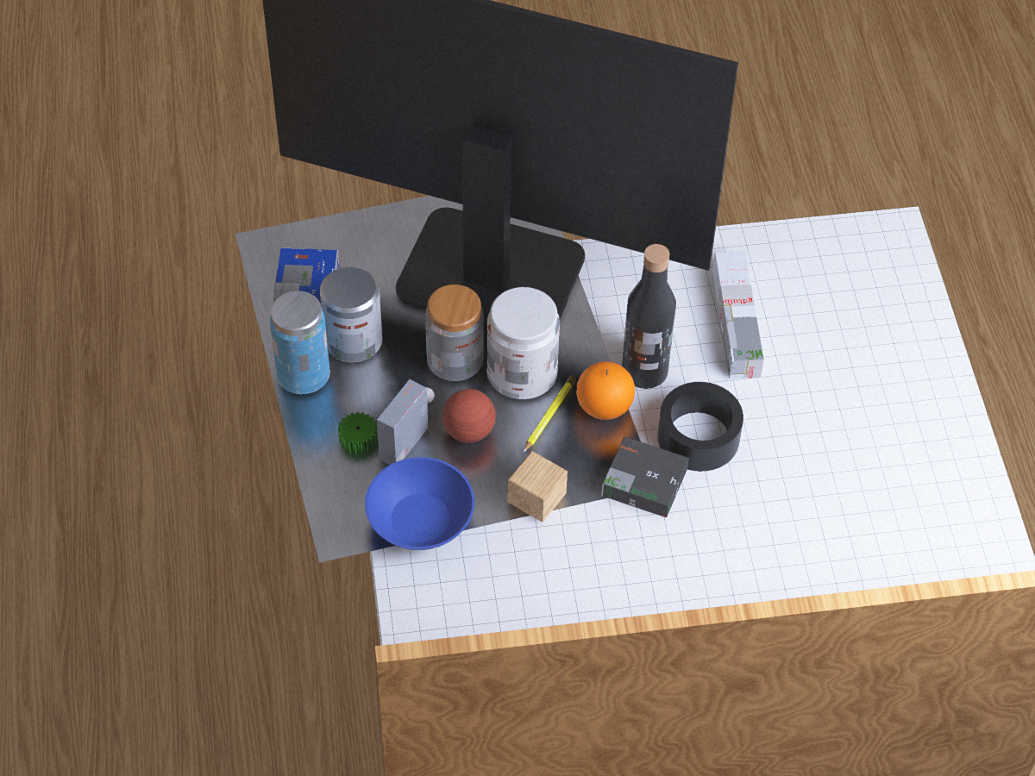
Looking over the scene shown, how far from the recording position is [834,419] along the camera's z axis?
265.8cm

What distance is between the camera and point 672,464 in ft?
8.47

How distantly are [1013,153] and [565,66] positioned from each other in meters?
1.92

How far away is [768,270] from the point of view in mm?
2800

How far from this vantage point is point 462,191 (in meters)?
2.63

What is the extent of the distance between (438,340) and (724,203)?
152.2cm

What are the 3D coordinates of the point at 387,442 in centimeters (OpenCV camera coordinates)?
(-15.8, 6.7, 256.9)

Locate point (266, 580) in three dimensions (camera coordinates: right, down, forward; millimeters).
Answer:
(-418, 321, 3522)

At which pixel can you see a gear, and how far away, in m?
(358,433), 2.608 m

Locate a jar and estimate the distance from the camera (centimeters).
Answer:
[523,343], 257.5 centimeters

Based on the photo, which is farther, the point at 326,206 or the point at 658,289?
the point at 326,206

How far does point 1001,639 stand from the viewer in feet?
7.78

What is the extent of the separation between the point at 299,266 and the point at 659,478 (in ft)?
1.85

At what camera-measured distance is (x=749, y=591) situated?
250.8 cm

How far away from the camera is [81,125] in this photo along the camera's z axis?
4.12 metres

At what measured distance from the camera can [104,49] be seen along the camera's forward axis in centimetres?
424.9

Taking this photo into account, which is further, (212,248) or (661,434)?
(212,248)

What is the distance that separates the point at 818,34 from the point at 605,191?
6.102 feet

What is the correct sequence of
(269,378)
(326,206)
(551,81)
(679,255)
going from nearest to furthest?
(551,81) → (679,255) → (269,378) → (326,206)
